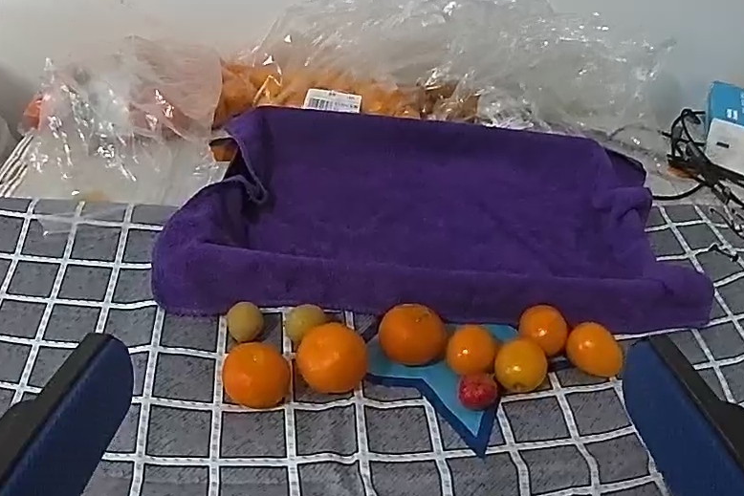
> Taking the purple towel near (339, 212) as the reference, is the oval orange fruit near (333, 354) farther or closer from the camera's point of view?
closer
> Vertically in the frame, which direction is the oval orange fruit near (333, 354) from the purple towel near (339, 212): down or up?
down
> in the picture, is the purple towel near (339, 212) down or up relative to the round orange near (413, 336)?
up
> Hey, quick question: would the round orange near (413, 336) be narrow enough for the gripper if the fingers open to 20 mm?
no
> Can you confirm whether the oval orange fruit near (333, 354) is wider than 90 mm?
no
